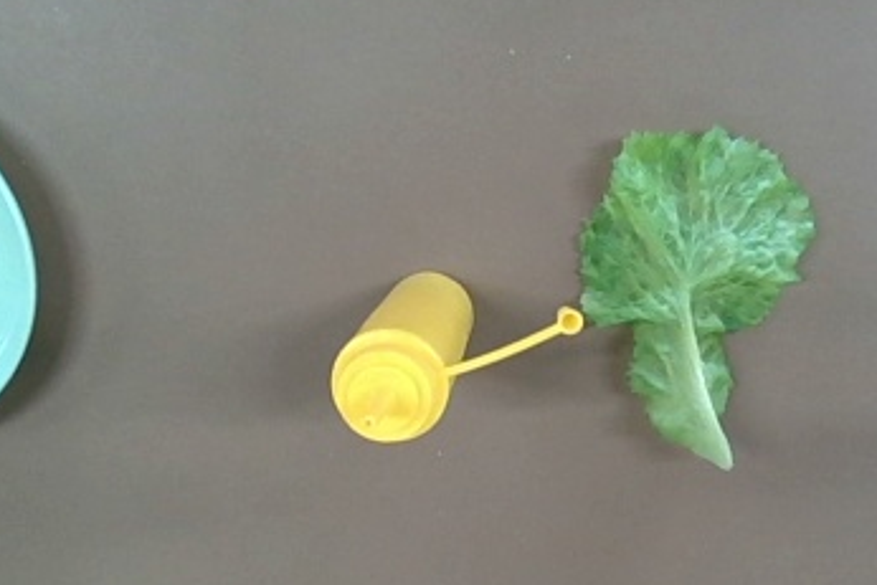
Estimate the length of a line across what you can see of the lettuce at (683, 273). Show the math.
Actual size ≈ 14.0 cm
Edges: (639, 396), (733, 137)
Size in pixels = sqrt((733 - 639)^2 + (396 - 137)^2) = 276 px
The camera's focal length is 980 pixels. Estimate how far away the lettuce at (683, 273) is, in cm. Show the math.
Distance from the camera = focal length * actual size / size in pixels = 980 * 14.0 / 276 = 49.7 cm
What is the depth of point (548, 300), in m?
0.524
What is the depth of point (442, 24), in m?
0.487
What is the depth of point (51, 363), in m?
0.541
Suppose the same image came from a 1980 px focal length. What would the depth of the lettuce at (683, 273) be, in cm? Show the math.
Distance from the camera = focal length * actual size / size in pixels = 1980 * 14.0 / 276 = 100.4 cm
